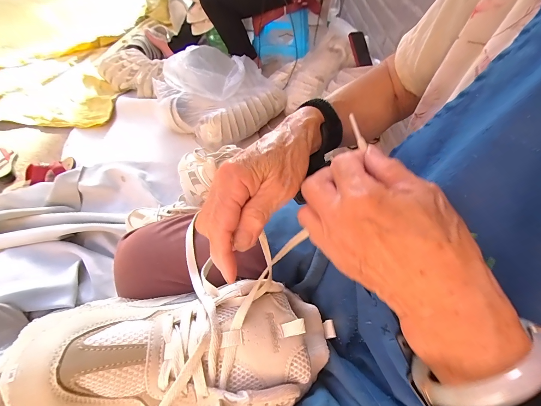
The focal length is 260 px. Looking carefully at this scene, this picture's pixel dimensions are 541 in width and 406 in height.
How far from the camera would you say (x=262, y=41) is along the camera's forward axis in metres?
1.424

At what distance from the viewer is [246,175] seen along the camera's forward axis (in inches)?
7.44

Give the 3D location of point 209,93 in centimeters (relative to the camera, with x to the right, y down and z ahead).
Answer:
(-25.4, -46.0, 108.1)

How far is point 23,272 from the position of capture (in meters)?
0.672

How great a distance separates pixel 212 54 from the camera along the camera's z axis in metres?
1.093

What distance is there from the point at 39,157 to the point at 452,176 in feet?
4.424

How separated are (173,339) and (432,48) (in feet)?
1.109

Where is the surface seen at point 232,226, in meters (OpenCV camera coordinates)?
(-0.028, 0.017, 0.185)

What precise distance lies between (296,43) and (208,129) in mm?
761

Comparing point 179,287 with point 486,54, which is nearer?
point 486,54

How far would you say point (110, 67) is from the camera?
126.7cm

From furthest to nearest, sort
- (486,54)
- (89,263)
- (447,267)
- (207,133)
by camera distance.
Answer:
(207,133) → (89,263) → (486,54) → (447,267)

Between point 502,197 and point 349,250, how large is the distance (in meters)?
0.097

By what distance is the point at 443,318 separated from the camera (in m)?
0.131

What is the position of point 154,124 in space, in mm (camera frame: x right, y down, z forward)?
(-484, -326, 1078)

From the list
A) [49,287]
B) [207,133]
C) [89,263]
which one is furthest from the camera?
[207,133]

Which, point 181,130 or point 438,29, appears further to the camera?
point 181,130

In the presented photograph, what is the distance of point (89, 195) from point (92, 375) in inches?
34.29

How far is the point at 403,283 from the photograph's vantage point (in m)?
0.145

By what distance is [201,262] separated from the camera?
258 millimetres

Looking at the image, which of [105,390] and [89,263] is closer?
[105,390]

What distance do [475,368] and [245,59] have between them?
1196 millimetres

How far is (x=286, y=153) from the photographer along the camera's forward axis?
20.1 cm
